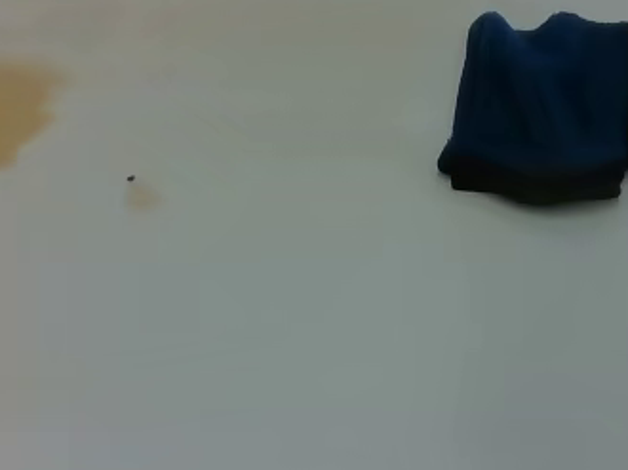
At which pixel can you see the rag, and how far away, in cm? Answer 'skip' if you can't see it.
(549, 107), 59.7 cm

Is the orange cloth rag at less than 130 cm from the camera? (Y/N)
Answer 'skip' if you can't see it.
skip

